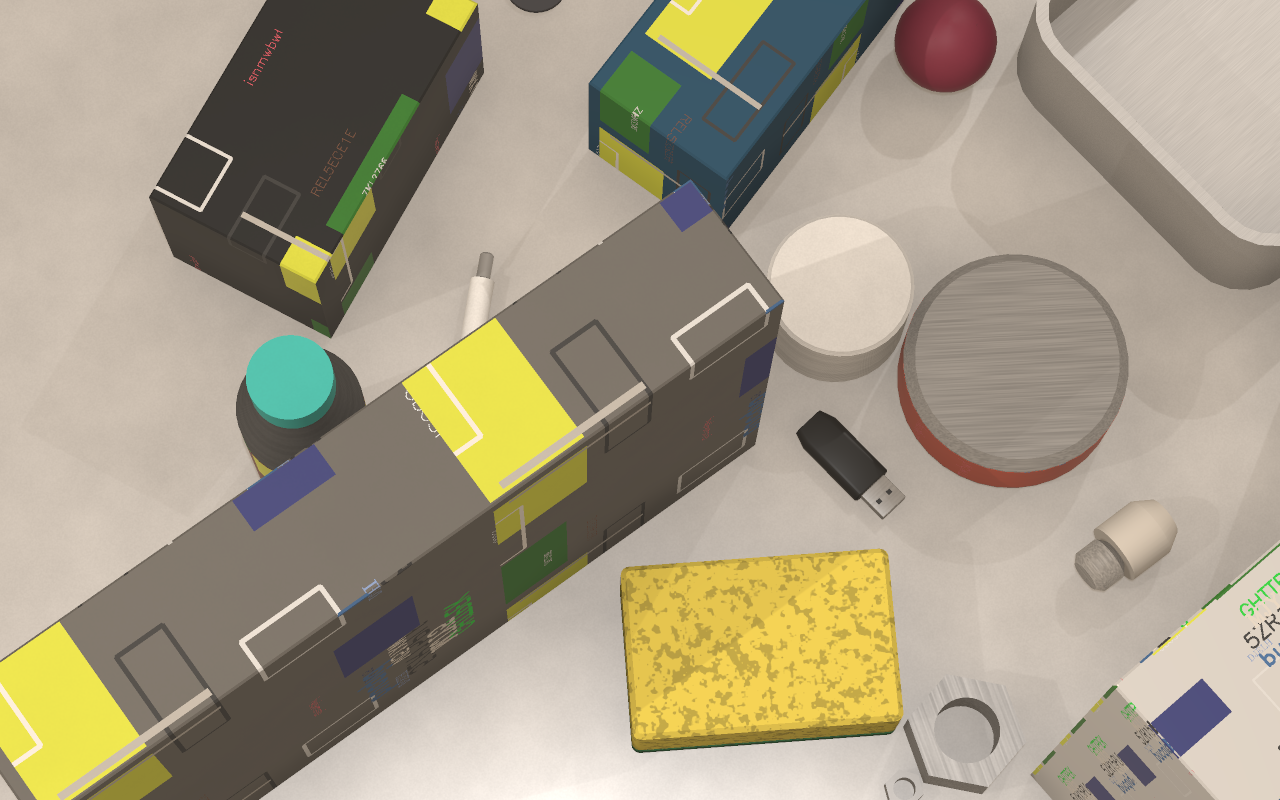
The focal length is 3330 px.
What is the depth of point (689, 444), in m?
1.189
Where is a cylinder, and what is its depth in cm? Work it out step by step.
Location: (840, 297)
Opposite edges: (834, 215), (850, 379)
Size in the image = sqrt((850 - 834)^2 + (379 - 215)^2) = 165 px
Physical size: about 6.3 cm
Distance from the camera = focal length * physical size / size in the image = 3330 * 6.3 / 165 = 127.1 cm
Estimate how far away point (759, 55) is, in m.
1.234
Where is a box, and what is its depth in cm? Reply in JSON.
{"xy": [317, 146], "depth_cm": 122.3}
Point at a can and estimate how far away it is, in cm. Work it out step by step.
Location: (1012, 370)
Opposite edges: (951, 470), (1071, 270)
Size in the image = sqrt((1071 - 951)^2 + (470 - 270)^2) = 233 px
Physical size: about 8.8 cm
Distance from the camera = focal length * physical size / size in the image = 3330 * 8.8 / 233 = 125.8 cm
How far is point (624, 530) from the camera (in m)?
1.252
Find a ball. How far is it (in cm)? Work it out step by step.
Location: (945, 43)
Opposite edges: (895, 46), (996, 46)
Size in the image = 996 - 895 = 101 px
Physical size: about 3.9 cm
Distance from the camera = focal length * physical size / size in the image = 3330 * 3.9 / 101 = 128.6 cm
